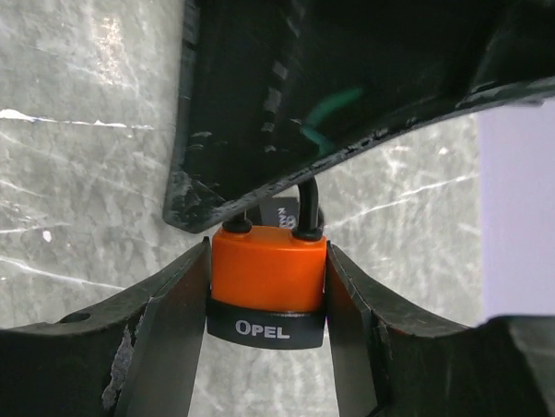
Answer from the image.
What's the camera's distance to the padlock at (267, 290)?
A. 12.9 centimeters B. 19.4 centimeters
A. 12.9 centimeters
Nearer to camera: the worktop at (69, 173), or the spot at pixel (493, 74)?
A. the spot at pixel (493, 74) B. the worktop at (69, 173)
A. the spot at pixel (493, 74)
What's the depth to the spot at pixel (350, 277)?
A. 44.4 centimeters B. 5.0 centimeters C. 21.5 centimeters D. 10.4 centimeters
D. 10.4 centimeters
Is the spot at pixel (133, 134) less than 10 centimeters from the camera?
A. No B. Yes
A. No
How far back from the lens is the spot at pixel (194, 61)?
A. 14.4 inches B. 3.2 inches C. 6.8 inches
B. 3.2 inches
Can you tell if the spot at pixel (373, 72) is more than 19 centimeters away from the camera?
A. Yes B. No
B. No
